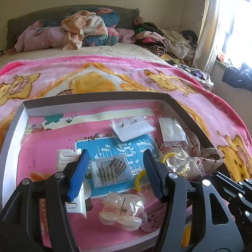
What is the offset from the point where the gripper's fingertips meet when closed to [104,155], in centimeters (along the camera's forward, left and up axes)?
(2.3, 1.7, -0.8)

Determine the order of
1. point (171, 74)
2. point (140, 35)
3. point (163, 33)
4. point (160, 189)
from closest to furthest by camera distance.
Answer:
point (160, 189)
point (171, 74)
point (140, 35)
point (163, 33)

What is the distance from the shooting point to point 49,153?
13.8cm

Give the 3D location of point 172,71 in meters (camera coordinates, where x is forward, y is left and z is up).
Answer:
(0.535, -0.245, 0.275)

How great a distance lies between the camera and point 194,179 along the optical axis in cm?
12.2

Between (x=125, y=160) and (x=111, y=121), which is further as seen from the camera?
(x=111, y=121)

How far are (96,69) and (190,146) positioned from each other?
1.207 ft

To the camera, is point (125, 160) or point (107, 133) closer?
point (125, 160)

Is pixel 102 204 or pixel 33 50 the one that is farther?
pixel 33 50

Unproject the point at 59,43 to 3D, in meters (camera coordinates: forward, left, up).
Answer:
(0.703, 0.542, 0.694)

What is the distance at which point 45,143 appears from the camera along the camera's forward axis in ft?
0.482

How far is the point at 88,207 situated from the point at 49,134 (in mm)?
123

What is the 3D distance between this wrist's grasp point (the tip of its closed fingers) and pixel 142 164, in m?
0.048

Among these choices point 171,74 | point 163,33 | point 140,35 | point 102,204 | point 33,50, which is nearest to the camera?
point 102,204

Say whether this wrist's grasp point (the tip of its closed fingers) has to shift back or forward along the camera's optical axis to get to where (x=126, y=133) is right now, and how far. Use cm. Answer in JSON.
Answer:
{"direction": "forward", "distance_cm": 4.9}

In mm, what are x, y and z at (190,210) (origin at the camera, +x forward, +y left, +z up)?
(110, -87, -110)

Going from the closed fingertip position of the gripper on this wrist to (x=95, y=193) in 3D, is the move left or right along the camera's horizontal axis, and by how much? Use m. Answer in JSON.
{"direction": "left", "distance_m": 0.022}

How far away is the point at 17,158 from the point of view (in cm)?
11.1

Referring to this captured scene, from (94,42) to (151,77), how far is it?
2.405 ft

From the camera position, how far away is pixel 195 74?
1.115m

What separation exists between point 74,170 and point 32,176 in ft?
0.219

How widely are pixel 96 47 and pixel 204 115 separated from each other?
922 millimetres

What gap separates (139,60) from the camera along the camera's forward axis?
1.881ft

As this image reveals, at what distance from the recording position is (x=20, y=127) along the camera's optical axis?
135 millimetres

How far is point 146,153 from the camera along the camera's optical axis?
0.365ft

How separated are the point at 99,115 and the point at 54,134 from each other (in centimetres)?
8.6

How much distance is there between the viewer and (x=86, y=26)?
0.684m
